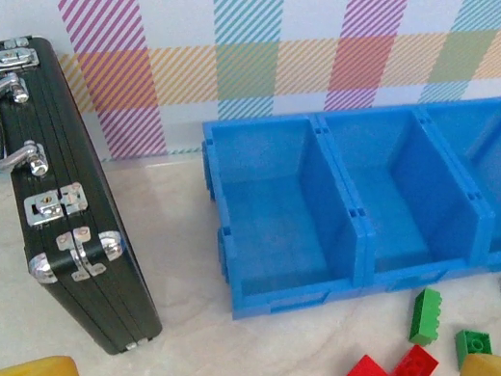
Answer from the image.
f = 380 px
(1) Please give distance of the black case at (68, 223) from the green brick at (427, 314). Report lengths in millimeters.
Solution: 394 millimeters.
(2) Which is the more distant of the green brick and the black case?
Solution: The green brick.
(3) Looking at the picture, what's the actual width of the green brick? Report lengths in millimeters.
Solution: 29 millimeters.
